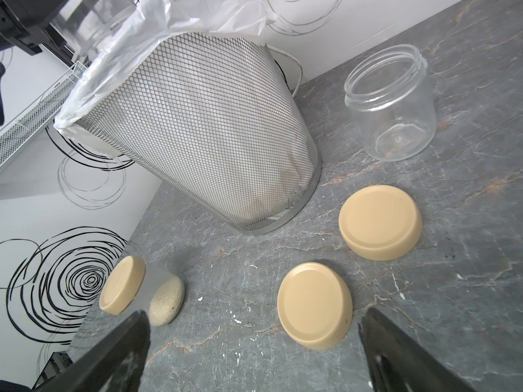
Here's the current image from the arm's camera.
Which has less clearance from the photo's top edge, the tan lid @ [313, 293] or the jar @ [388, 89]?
the jar
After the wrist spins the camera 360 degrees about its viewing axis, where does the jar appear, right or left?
right
